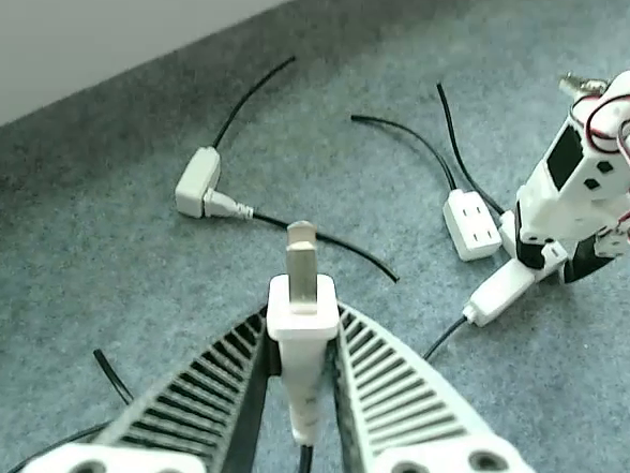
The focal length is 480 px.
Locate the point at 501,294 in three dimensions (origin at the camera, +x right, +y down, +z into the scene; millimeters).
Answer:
(133, 41, 343)

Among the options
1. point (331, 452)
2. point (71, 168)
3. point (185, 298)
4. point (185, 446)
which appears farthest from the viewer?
point (71, 168)

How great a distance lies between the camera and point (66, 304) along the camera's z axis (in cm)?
36.1

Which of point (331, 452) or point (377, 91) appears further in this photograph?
point (377, 91)

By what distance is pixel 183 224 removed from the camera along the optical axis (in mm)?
393

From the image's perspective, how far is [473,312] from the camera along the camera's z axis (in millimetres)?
350

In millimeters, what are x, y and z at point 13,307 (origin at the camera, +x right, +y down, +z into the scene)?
(-223, 52, 360)

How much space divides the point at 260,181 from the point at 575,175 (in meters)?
0.242

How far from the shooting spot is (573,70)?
0.478 m

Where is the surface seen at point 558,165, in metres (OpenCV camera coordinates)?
(0.137, -0.040, 0.272)

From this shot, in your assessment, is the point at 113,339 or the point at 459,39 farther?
the point at 459,39

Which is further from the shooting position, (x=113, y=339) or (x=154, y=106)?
(x=154, y=106)

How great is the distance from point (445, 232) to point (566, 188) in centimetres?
13.3

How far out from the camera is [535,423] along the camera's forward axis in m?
0.327

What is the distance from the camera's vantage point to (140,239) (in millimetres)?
387

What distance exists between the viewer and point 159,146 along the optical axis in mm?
428

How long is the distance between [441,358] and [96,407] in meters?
0.241

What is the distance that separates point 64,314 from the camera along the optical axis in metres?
0.357

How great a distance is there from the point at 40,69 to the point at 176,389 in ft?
1.385

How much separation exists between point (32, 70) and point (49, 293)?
195mm

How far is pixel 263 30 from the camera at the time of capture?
49.3 cm

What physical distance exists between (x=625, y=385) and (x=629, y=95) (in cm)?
21.7

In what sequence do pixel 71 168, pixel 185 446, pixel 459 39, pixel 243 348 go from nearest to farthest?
pixel 185 446 < pixel 243 348 < pixel 71 168 < pixel 459 39
